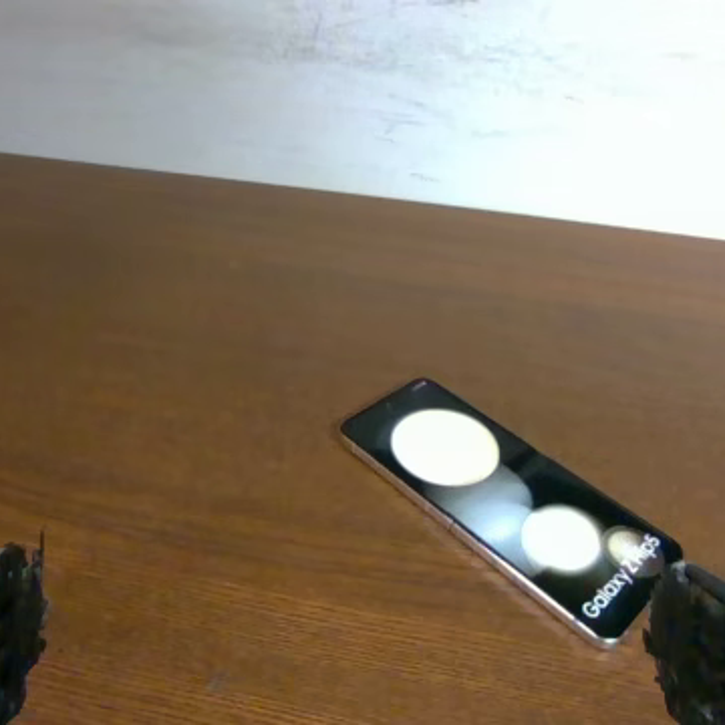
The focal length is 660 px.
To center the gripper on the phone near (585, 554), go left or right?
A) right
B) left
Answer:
A) right
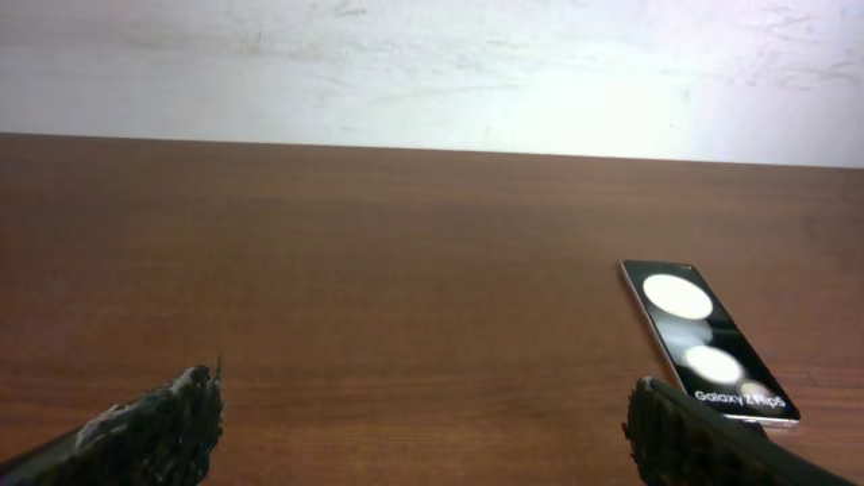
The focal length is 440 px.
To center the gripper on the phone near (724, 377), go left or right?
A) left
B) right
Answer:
B) right
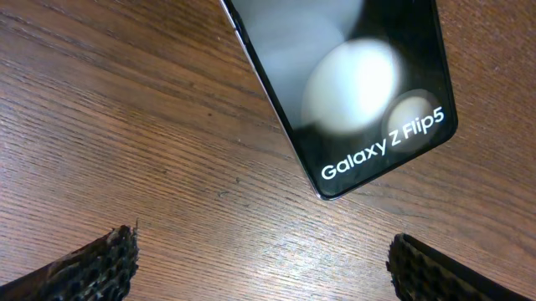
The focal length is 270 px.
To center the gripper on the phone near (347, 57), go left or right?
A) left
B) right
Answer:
B) right
